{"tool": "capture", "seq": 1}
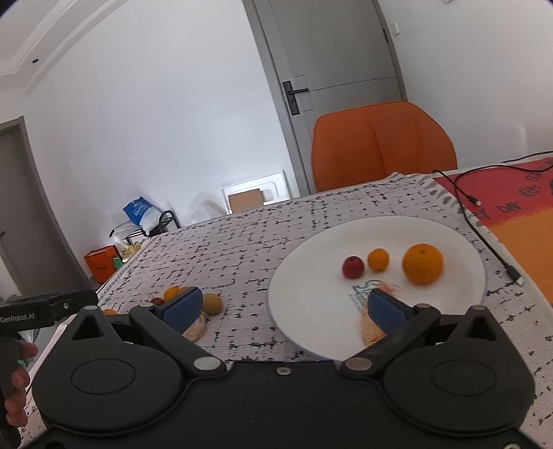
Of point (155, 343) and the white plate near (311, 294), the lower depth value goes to point (155, 343).
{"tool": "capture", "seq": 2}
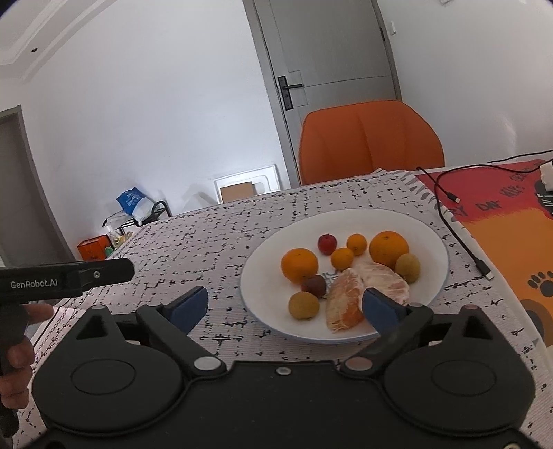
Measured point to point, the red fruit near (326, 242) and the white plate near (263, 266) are 8 cm apart.
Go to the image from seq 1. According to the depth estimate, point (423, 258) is 22 cm from the camera.
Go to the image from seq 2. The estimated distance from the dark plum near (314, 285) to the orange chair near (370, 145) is 68 cm.
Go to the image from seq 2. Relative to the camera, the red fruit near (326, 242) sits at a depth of 30 cm.
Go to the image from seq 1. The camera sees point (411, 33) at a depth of 100 cm.
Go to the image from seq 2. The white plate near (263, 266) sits 28 cm from the camera.
